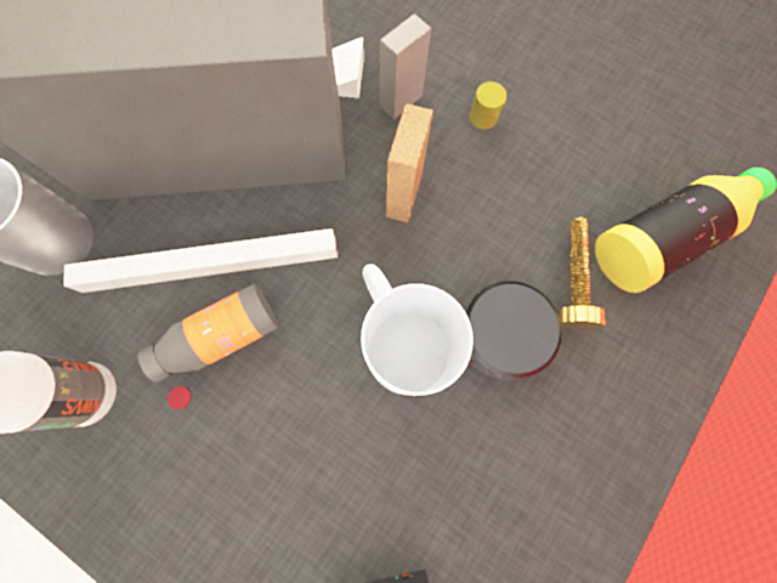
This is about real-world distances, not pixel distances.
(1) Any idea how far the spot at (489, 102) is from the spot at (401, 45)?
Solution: 10.5 centimetres
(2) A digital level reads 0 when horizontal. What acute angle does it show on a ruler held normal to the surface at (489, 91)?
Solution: 90 deg
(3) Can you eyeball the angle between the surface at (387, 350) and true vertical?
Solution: 90 deg
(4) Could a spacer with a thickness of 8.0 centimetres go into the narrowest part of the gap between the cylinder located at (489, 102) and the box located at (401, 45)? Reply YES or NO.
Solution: NO
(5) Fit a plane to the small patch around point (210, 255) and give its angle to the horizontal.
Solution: 0 deg
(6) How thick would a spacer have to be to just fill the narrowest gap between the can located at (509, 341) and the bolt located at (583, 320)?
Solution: 0.4 centimetres
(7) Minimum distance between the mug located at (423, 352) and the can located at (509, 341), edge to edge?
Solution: 1.0 centimetres
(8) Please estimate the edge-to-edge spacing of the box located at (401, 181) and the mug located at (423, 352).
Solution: 7.1 centimetres
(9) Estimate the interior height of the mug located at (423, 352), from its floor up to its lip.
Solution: 9.1 centimetres
